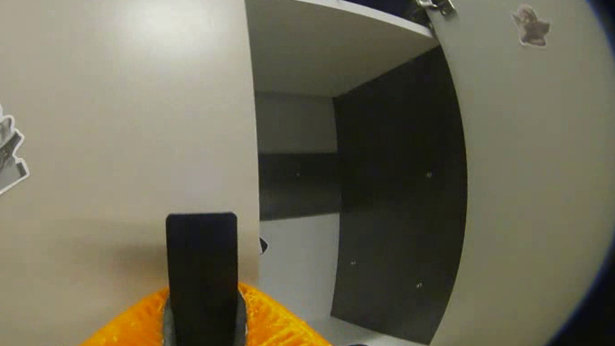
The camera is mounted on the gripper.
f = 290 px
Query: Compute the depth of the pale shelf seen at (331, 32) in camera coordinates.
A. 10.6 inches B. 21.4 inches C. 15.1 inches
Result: A. 10.6 inches
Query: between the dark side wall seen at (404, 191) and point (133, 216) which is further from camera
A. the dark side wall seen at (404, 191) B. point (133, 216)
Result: A. the dark side wall seen at (404, 191)
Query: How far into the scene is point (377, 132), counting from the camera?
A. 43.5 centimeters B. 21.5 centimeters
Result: A. 43.5 centimeters
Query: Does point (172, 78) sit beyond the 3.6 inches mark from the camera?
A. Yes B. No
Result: A. Yes
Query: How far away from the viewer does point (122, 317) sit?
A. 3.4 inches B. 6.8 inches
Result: A. 3.4 inches
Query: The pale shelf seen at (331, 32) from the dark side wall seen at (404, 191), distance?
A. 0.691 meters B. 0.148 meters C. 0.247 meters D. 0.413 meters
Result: C. 0.247 meters
